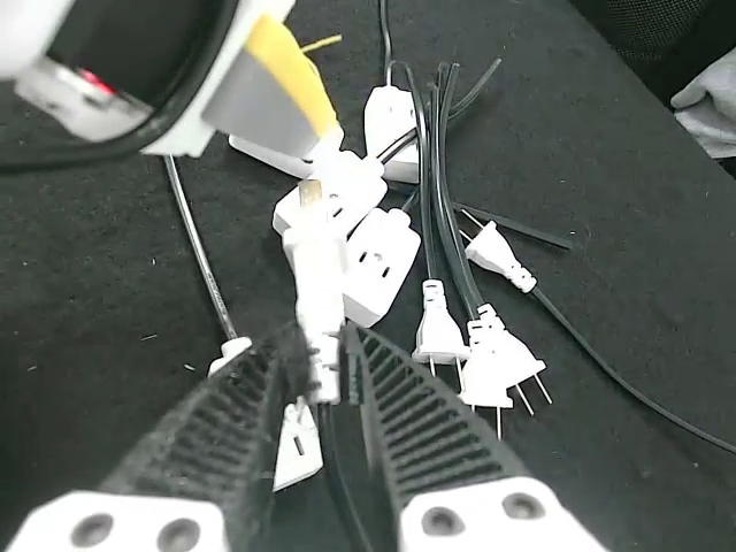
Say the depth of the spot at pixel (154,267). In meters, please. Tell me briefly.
Close to 0.212 m.
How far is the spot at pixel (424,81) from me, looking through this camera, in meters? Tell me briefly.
It's 0.316 m away.
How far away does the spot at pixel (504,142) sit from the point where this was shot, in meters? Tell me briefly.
The camera is 0.315 m from the spot at pixel (504,142).
